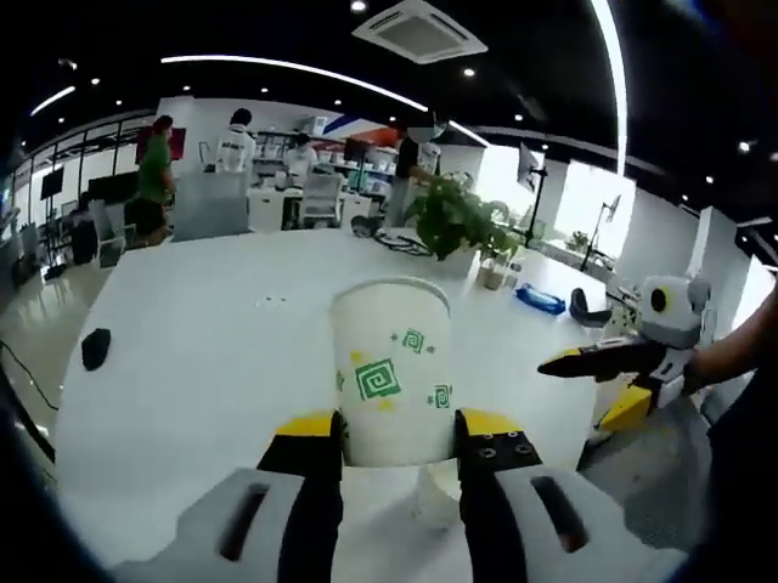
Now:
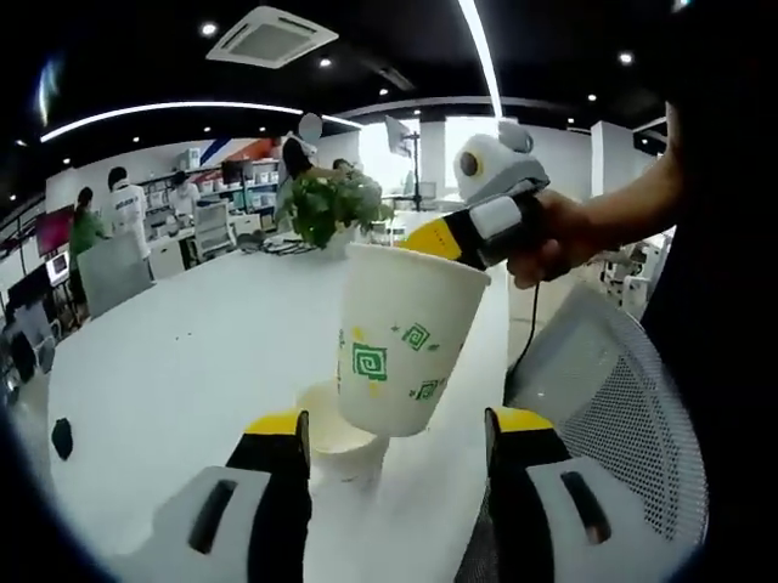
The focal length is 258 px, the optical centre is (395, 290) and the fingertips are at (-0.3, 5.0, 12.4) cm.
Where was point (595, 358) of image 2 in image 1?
[664, 455]
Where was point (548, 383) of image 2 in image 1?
[617, 468]
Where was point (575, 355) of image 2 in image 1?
[649, 449]
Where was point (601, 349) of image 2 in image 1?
[672, 450]
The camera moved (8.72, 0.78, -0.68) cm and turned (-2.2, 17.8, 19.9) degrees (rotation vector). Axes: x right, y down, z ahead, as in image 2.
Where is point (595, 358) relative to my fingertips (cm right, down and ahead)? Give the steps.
In image 1: (664, 455)
Lens distortion: too large to triangulate
Estimated depth ≈ 22.0 cm
Right of the camera ≈ 22.8 cm
Down from the camera ≈ 7.8 cm
From the fingertips = (right, down, depth) - fingertips = (22.8, 7.8, 22.0) - (-0.3, 5.0, 12.4) = (23.1, 2.8, 9.6) cm
Is that point where the fingertips would close? no
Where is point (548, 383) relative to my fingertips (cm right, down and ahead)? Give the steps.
In image 1: (617, 468)
Lens distortion: too large to triangulate
Estimated depth ≈ 28.1 cm
Right of the camera ≈ 20.4 cm
Down from the camera ≈ 12.2 cm
From the fingertips = (right, down, depth) - fingertips = (20.4, 12.2, 28.1) - (-0.3, 5.0, 12.4) = (20.7, 7.2, 15.7) cm
Is that point where the fingertips would close? no
